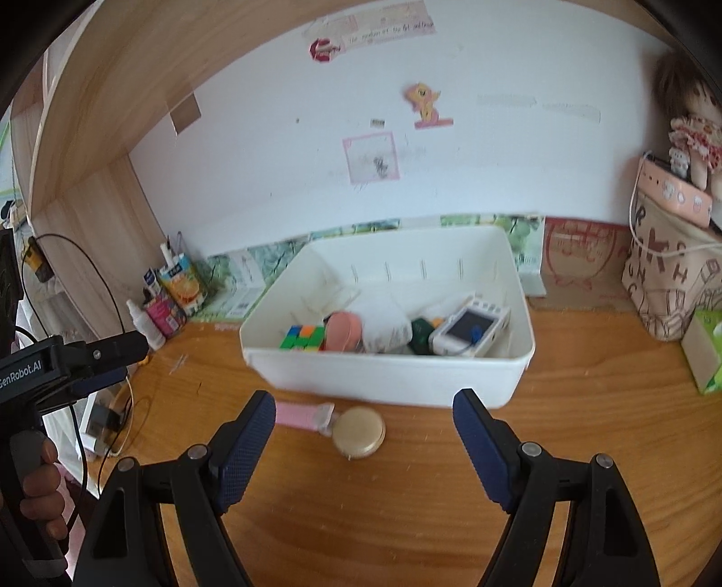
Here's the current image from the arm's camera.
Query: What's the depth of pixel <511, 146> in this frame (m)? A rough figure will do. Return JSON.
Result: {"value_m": 0.27}
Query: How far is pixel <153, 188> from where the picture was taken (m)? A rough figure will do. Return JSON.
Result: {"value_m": 0.45}
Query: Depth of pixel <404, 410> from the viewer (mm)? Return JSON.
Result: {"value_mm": 280}
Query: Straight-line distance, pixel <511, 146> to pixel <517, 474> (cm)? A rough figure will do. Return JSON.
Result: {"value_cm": 37}
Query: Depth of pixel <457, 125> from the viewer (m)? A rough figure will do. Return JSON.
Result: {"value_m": 0.28}
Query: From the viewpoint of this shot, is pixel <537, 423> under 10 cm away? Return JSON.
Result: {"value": false}
